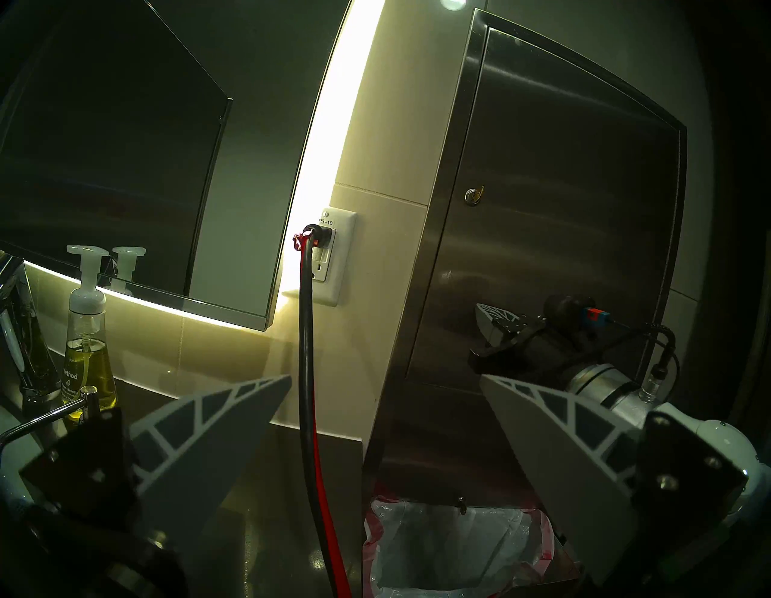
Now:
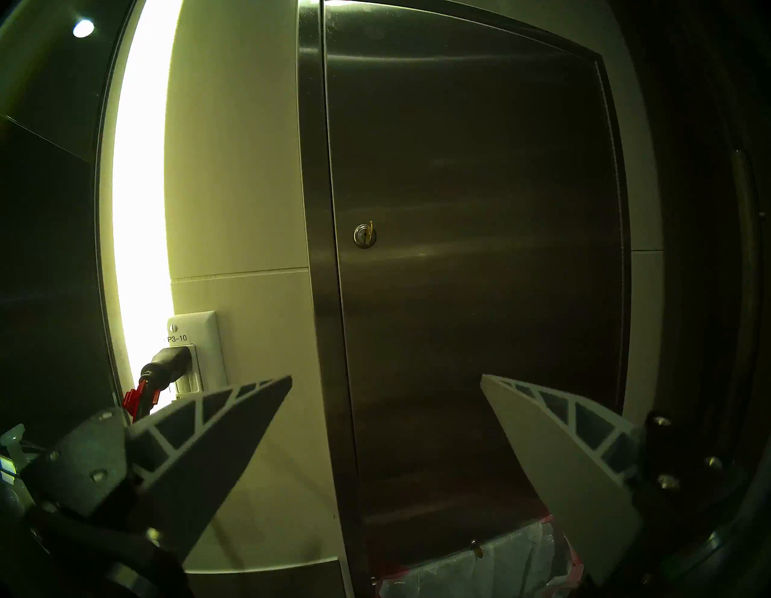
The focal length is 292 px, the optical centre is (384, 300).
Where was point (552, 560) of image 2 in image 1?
[521, 552]
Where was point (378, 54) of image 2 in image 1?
[519, 77]
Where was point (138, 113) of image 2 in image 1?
[343, 61]
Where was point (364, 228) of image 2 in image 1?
[473, 192]
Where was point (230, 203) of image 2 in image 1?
[390, 145]
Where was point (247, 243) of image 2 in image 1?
[393, 176]
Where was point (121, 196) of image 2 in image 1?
[317, 113]
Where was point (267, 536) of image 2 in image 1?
[318, 398]
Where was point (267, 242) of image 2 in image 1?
[406, 179]
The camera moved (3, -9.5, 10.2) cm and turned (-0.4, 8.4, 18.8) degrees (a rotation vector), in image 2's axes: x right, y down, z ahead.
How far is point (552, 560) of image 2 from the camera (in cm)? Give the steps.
In image 1: (521, 552)
Lens distortion: too large to triangulate
Depth by eye ≈ 45.0 cm
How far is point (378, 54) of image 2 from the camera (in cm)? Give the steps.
In image 1: (519, 77)
Lens distortion: too large to triangulate
Depth by eye ≈ 25.8 cm
